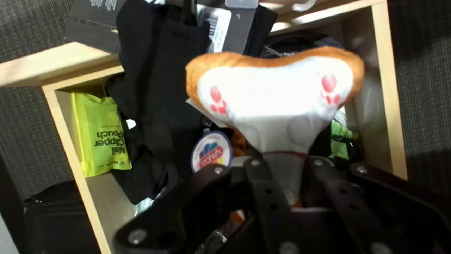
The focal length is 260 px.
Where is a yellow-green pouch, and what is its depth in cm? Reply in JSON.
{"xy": [102, 146], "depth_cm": 29.3}
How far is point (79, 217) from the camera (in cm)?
78.6
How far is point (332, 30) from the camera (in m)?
0.27
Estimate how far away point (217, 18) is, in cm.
16.2
